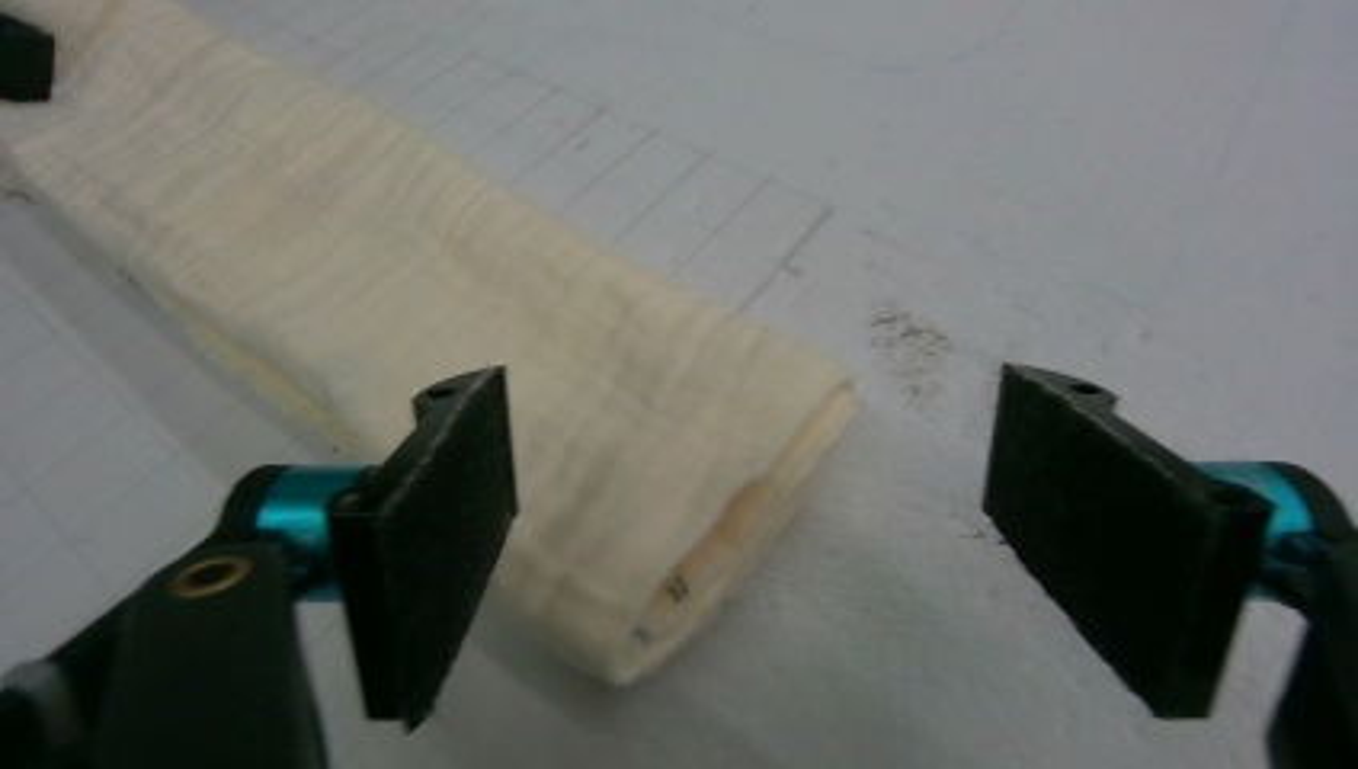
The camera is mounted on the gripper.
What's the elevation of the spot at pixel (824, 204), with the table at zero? It's 0.000 metres up.
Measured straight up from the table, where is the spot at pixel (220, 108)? Its height is 0.022 metres.
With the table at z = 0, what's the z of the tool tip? I'd estimate 0.028 metres.
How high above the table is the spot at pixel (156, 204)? Its height is 0.018 metres.
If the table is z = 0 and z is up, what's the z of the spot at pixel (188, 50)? Its height is 0.025 metres.
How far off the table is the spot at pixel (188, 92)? Its height is 0.022 metres.
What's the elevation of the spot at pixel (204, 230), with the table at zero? Its height is 0.018 metres.
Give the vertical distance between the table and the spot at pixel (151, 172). Its height is 0.018 metres.
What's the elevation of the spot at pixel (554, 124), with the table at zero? It's 0.000 metres up.
